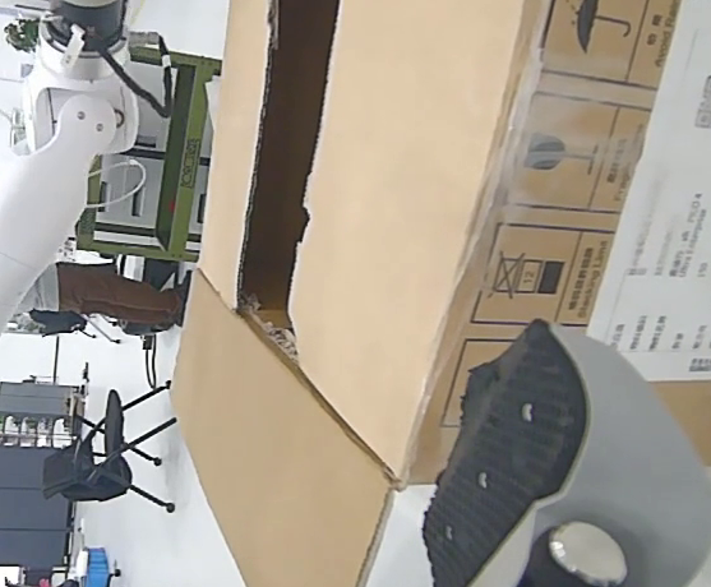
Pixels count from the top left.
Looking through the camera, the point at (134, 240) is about 79 in away.
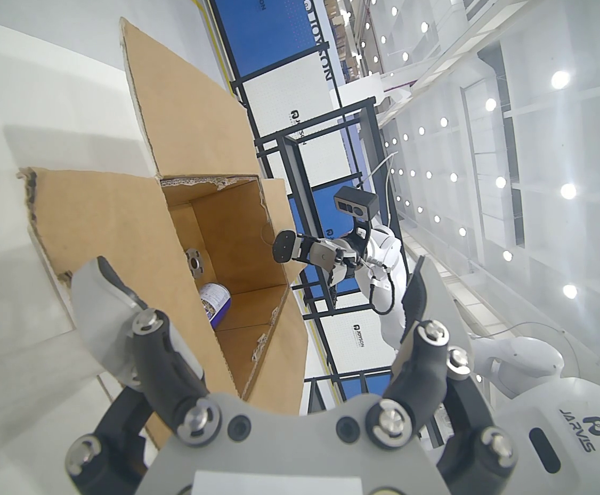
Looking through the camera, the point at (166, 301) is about 7 in away.
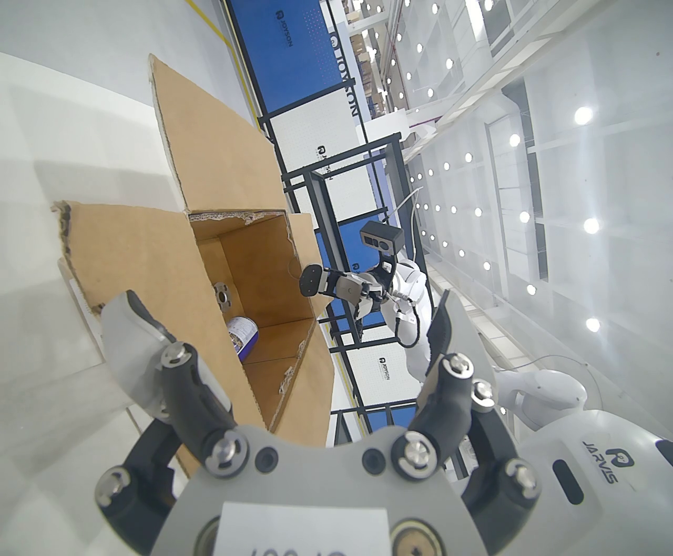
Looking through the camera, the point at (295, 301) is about 21 in away.
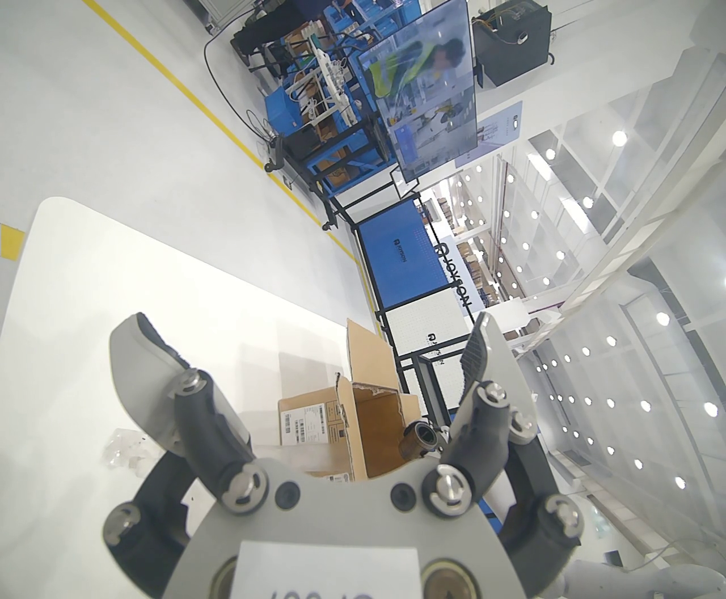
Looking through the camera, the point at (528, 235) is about 212 in away.
